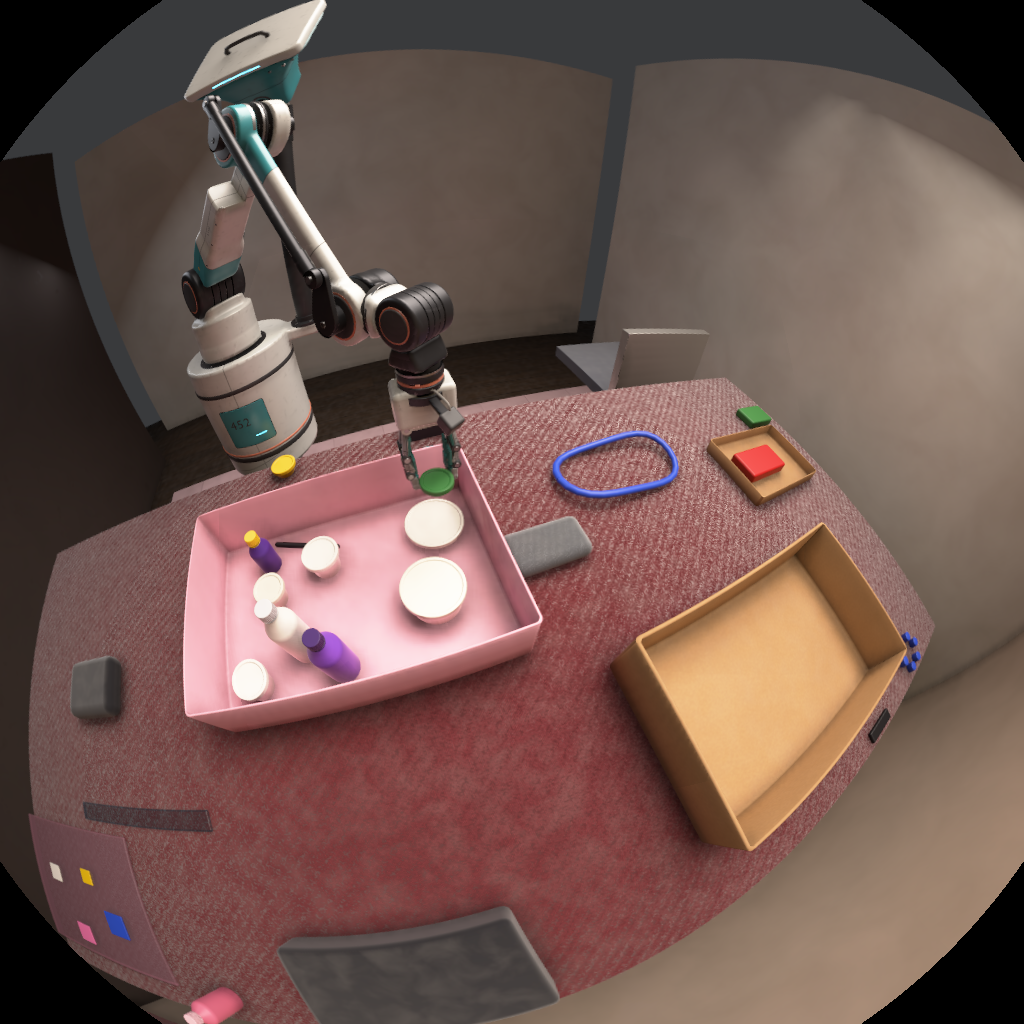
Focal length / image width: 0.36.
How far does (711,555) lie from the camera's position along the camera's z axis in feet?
2.321

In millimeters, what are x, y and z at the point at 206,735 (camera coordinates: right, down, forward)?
(-523, 383, 404)

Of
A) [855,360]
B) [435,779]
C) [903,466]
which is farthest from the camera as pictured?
[855,360]

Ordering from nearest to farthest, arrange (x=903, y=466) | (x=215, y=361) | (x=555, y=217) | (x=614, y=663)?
(x=614, y=663), (x=215, y=361), (x=903, y=466), (x=555, y=217)

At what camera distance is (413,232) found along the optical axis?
191.1cm

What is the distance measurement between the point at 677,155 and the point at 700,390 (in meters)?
1.508

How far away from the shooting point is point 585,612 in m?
0.620

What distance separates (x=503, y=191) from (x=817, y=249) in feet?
6.474

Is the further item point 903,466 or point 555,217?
point 555,217

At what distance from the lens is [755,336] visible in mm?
1367

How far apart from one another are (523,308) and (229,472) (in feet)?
7.960

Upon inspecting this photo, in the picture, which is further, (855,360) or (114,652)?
(855,360)

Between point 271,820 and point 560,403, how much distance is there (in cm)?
113.3

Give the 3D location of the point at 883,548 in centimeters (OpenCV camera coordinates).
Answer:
(115.0, 11.3, 74.3)

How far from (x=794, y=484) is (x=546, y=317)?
100.93 inches

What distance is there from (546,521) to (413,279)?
229.6 cm

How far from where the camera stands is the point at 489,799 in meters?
0.420

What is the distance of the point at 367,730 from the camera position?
0.469 metres

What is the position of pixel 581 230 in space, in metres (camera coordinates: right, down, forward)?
(0.535, -2.168, 2.275)

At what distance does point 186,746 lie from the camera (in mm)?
380

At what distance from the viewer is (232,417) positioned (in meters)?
0.702

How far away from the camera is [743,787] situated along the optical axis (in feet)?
1.335

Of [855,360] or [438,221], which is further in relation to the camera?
[438,221]
